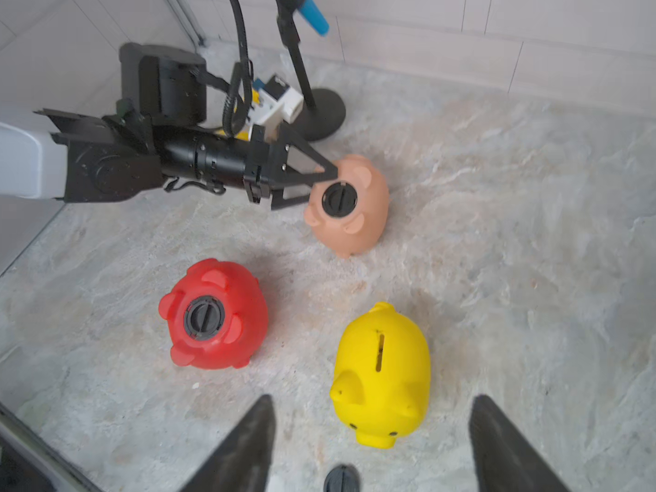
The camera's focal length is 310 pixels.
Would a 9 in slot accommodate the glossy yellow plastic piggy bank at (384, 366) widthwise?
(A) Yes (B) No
(A)
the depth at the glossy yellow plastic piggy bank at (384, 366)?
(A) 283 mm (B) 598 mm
(A)
